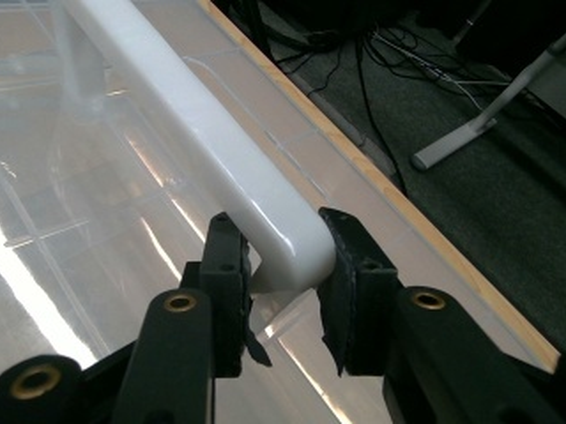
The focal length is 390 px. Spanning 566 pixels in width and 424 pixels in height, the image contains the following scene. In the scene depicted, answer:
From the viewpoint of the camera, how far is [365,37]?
5.690 feet

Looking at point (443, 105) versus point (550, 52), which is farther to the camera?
point (443, 105)

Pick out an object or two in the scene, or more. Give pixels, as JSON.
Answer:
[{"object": "white handle", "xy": [204, 133]}, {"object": "lid", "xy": [9, 177]}]

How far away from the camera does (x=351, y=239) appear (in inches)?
3.54

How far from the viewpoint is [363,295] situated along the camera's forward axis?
0.254 feet

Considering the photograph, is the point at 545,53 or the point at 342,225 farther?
the point at 545,53

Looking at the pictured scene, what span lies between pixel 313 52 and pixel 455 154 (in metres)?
0.69

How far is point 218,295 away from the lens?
0.246ft

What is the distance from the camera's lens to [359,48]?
168.5 cm

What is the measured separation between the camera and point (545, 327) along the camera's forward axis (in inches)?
48.34

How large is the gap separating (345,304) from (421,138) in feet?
5.07

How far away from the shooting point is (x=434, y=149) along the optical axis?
1.45 meters

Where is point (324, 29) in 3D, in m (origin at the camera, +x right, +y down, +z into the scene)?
(0.162, -0.722, 1.530)

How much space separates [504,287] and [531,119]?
0.90 meters

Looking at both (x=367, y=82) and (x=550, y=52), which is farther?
(x=367, y=82)

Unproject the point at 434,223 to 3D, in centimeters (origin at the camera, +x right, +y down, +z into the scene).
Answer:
(49.8, 3.8, 131.6)

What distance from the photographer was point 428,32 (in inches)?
74.65

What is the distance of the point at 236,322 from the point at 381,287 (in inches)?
1.16
